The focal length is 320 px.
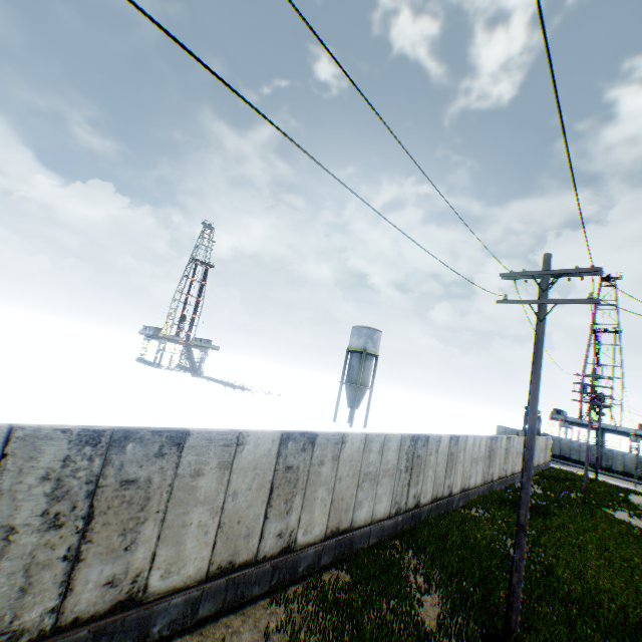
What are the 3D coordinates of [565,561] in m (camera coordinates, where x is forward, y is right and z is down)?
(12.56, 9.56, 9.40)

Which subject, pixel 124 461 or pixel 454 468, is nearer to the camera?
pixel 124 461

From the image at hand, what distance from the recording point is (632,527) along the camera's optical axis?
19.7 metres

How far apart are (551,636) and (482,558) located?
3.55 m

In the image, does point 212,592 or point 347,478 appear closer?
point 212,592

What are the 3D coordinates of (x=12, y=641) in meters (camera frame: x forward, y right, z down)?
(4.40, -4.23, 4.39)

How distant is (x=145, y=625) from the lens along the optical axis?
18.4 feet

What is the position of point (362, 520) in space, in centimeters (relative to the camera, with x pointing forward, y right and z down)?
(1041, 135, 646)

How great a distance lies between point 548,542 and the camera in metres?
14.0

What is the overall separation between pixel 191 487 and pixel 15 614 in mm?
2587

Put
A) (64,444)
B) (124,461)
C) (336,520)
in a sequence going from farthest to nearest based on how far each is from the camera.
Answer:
(336,520) > (124,461) > (64,444)

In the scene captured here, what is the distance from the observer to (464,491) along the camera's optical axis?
17.4 metres

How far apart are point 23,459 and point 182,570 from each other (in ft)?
11.8

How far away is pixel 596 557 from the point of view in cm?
1314

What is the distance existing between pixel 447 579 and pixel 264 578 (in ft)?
18.6

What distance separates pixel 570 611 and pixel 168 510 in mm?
11014

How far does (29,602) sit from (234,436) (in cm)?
356

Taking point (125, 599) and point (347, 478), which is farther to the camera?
point (347, 478)

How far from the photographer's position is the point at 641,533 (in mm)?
19094

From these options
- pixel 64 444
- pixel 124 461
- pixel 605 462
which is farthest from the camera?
pixel 605 462

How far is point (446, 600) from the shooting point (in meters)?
8.50

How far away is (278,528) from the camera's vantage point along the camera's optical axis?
7812 mm

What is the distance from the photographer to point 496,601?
889 centimetres
